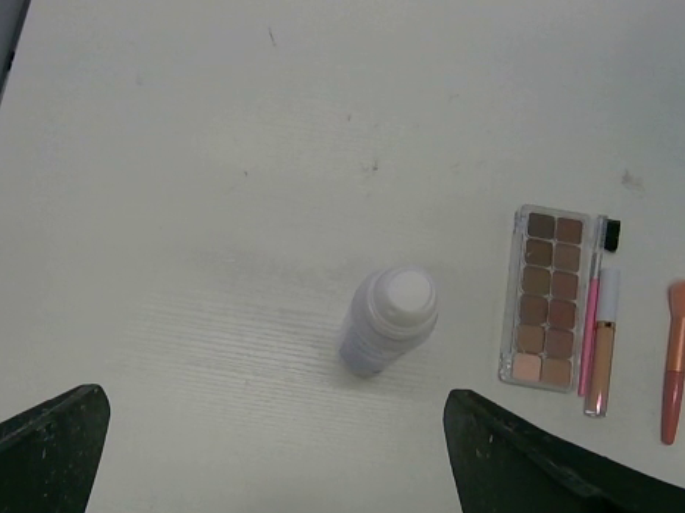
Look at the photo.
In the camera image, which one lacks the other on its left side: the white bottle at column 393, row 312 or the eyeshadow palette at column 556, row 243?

the white bottle

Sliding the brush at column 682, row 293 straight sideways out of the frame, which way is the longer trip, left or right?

left

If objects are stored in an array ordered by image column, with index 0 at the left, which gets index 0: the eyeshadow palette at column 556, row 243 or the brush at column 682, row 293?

the eyeshadow palette

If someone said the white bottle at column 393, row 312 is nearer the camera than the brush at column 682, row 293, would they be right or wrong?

right

